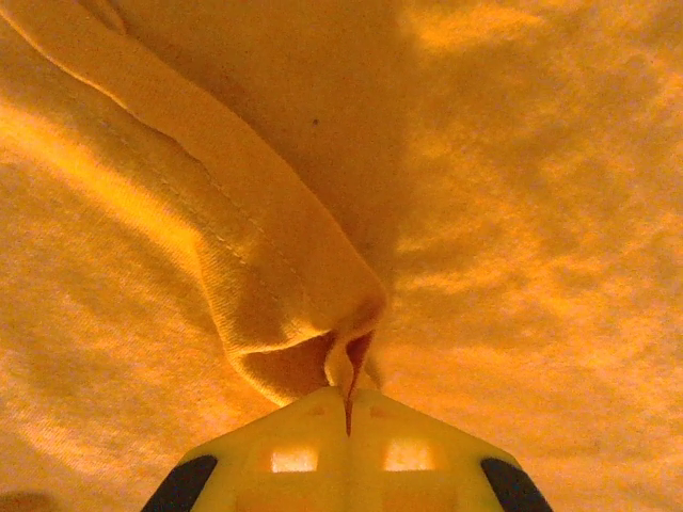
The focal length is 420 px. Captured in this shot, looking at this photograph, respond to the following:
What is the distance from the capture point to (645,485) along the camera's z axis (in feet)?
0.482

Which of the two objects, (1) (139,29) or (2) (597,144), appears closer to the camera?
(1) (139,29)

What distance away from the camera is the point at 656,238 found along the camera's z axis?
119mm

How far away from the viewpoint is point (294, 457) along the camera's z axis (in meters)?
0.072

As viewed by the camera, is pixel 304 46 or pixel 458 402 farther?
pixel 458 402

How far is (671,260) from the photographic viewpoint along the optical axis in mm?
122

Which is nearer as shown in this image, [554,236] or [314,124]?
[314,124]

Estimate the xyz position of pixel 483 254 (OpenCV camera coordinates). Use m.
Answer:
(0.037, -0.001, 0.109)

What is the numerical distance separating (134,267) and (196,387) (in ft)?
0.107

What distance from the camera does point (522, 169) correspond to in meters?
0.105

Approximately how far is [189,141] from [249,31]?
0.026 m

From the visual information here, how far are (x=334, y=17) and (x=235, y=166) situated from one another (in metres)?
0.038

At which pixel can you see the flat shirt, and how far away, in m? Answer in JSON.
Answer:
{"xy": [512, 213], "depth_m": 0.107}

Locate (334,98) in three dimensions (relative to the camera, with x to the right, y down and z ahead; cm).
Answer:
(-0.1, -3.4, 9.1)

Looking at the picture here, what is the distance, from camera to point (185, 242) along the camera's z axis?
87 millimetres

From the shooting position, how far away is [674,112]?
109mm

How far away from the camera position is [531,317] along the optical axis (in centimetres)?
11.8

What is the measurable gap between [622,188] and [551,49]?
0.139 feet
